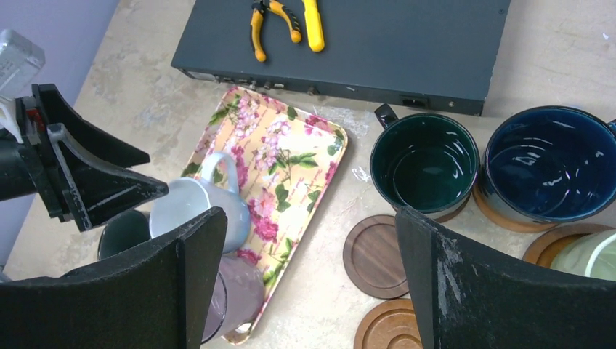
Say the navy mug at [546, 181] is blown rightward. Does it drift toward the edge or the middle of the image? the edge
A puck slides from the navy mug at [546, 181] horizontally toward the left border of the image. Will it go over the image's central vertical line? yes
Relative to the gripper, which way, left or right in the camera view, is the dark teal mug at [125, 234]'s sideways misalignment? left
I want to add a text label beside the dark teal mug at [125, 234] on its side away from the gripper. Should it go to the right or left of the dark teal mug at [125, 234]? left
